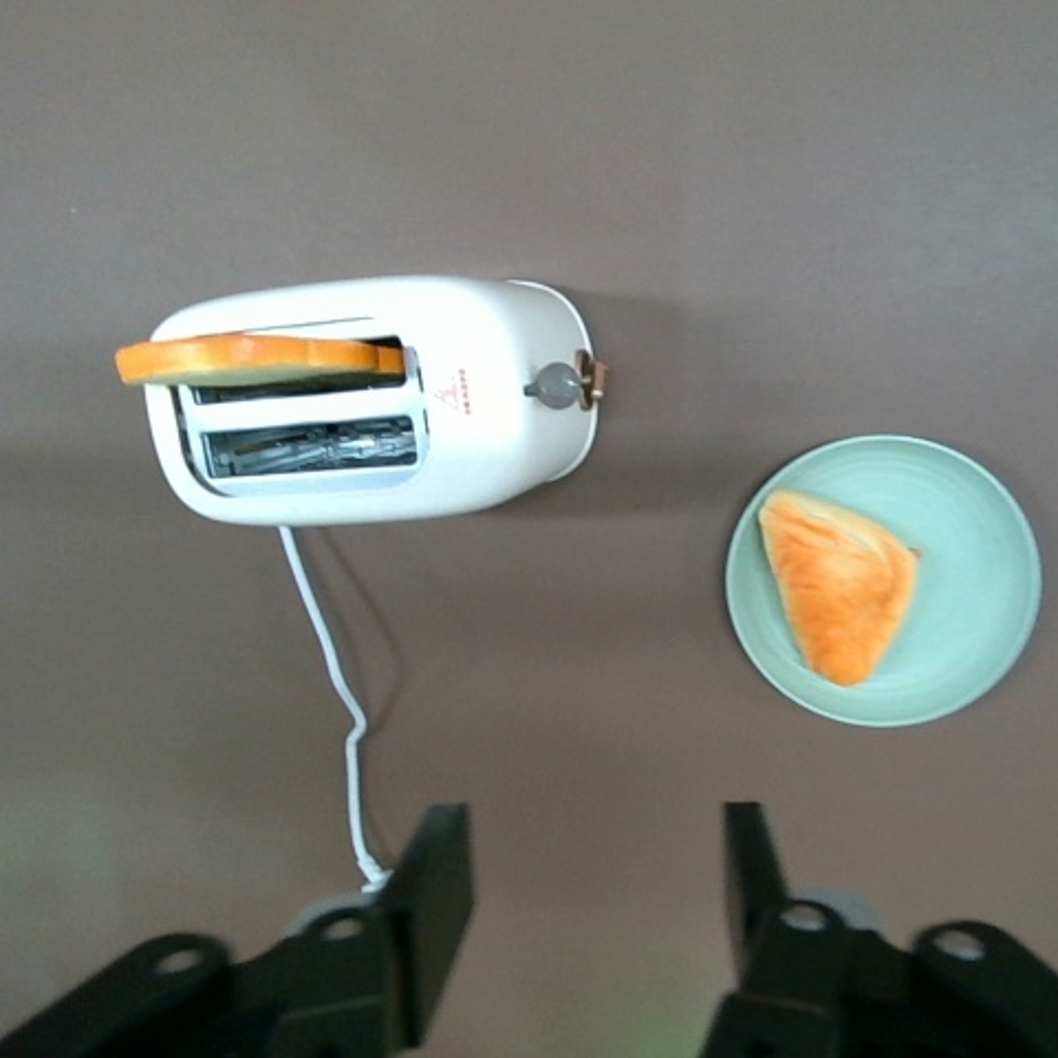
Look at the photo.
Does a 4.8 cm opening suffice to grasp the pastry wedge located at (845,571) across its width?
no
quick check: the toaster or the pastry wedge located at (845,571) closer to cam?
toaster
